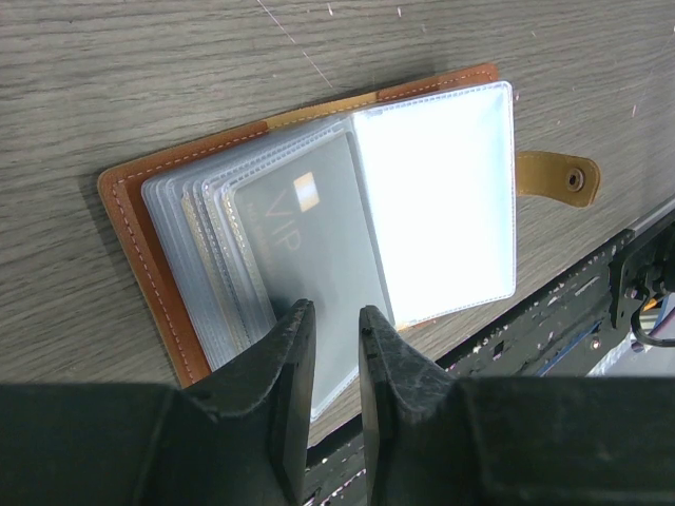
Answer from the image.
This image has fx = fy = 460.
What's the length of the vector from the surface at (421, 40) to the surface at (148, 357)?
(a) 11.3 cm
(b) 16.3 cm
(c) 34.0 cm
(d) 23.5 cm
b

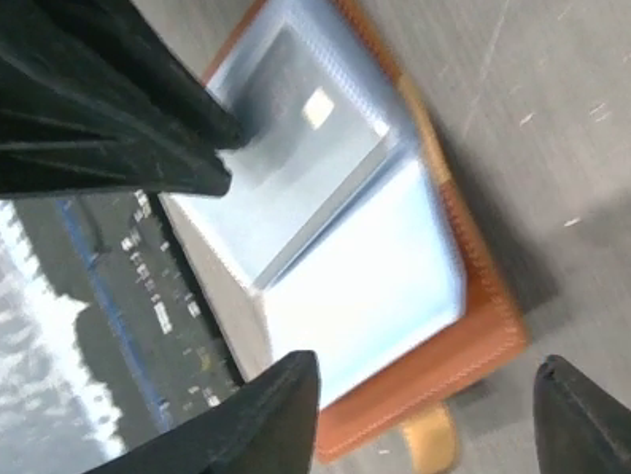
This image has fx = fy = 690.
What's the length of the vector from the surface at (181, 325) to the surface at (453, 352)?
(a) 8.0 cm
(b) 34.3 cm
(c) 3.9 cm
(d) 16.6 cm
d

